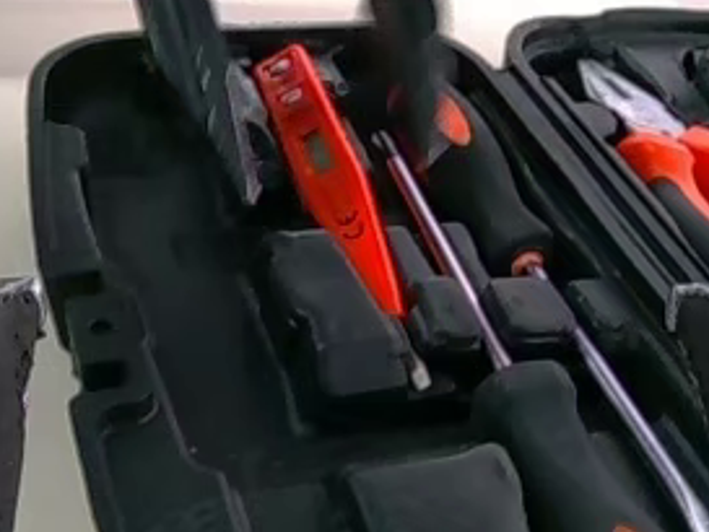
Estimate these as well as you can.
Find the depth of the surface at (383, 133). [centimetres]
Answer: 29.7 centimetres
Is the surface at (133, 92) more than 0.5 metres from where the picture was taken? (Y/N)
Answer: N
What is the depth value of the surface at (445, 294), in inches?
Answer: 9.5 inches
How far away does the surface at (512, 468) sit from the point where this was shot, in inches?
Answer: 8.0 inches
